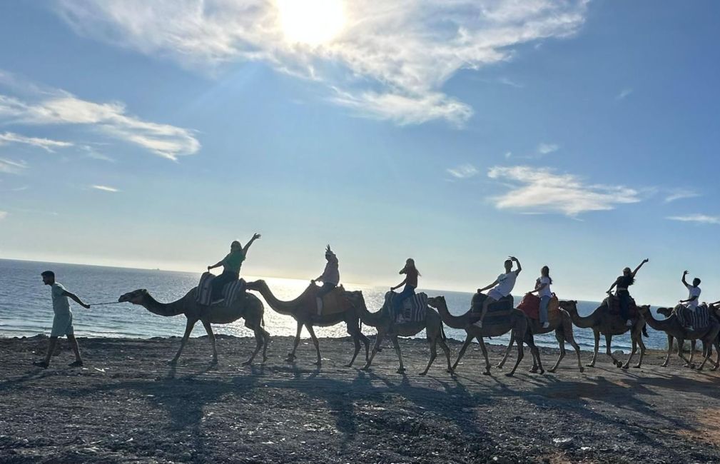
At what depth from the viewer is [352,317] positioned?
57.4 ft

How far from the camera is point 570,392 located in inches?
572

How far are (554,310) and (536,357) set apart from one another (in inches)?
73.1

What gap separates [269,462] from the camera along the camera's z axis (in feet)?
24.6

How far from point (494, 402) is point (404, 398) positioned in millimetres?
1910

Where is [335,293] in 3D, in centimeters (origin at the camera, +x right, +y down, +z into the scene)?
(-71, 175, 1739)

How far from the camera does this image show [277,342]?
24.4 metres

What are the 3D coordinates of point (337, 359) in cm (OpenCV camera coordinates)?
(-72, 400, 1931)

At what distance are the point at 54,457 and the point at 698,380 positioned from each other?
18084 mm

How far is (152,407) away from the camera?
31.6ft

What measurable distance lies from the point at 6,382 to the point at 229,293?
591 cm

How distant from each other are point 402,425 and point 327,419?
119cm

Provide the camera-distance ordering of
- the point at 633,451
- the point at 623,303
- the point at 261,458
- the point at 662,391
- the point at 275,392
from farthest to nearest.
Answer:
the point at 623,303, the point at 662,391, the point at 275,392, the point at 633,451, the point at 261,458

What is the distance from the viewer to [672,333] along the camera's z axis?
21.9m

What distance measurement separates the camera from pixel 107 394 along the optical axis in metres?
10.5

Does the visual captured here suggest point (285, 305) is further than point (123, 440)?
Yes

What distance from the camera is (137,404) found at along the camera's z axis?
9.87 metres

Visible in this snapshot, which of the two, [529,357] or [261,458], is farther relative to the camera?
[529,357]

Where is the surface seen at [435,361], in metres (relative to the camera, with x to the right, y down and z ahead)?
(2.53, 4.33, 20.58)

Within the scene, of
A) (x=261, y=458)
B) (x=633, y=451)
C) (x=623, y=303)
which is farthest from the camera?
(x=623, y=303)

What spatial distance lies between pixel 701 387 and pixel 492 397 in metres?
8.00

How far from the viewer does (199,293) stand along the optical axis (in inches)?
638

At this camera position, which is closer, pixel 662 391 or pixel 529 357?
pixel 662 391
